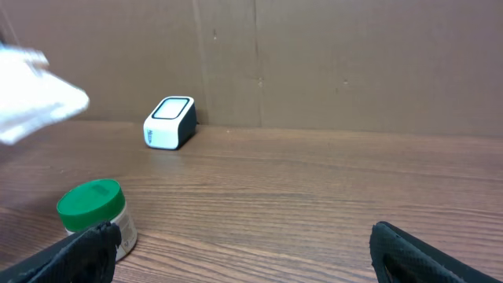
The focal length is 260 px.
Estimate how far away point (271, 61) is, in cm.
58.1
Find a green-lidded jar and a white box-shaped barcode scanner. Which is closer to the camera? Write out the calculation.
Green-lidded jar: at (91, 204), depth ≈ 27.8 cm
White box-shaped barcode scanner: at (170, 124), depth ≈ 55.3 cm
Compare the depths: 27.8 < 55.3
Closer to the camera: green-lidded jar
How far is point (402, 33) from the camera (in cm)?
49.0
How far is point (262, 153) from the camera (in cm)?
53.0
